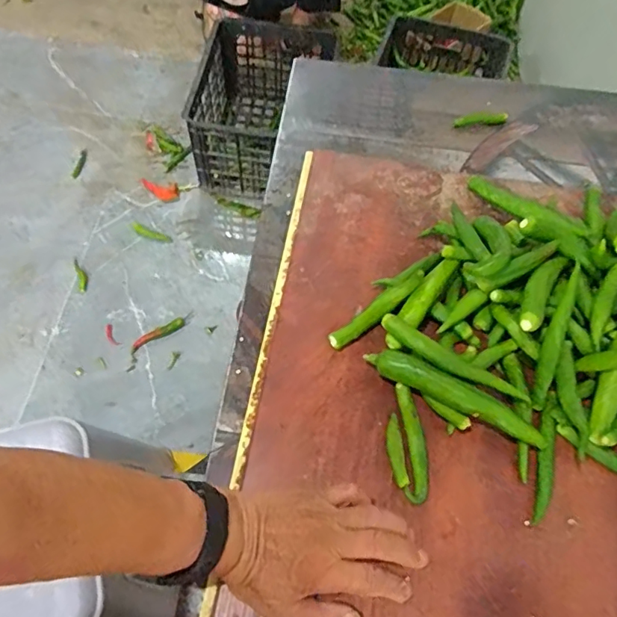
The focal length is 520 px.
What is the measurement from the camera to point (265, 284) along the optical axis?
55.0 centimetres

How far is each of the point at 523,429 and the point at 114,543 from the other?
329 millimetres

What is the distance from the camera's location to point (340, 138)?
26.21 inches

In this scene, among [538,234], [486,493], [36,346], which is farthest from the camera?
[36,346]

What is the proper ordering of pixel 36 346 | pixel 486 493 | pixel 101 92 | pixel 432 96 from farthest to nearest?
1. pixel 101 92
2. pixel 36 346
3. pixel 432 96
4. pixel 486 493

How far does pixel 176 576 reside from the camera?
0.344 metres

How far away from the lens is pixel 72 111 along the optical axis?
174.8cm

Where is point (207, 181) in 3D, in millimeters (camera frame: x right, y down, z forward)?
(-313, -392, 1605)

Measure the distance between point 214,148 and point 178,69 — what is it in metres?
0.611

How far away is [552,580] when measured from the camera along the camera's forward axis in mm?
414

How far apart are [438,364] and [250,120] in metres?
1.599

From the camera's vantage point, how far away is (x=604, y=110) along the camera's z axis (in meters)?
0.716

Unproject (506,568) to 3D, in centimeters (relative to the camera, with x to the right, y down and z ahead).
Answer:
(16.0, 21.0, 41.9)

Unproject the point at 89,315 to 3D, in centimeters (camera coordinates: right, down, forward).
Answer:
(-58.6, 1.9, 138.7)

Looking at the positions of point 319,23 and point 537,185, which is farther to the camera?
point 319,23

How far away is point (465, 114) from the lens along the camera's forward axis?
0.693 meters

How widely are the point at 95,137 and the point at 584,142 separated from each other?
1524mm

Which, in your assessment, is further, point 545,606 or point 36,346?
point 36,346

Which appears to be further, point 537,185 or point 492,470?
point 537,185

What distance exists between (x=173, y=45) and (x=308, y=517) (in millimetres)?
2218

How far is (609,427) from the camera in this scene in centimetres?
43.8

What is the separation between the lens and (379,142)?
666mm

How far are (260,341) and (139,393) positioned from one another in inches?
35.25
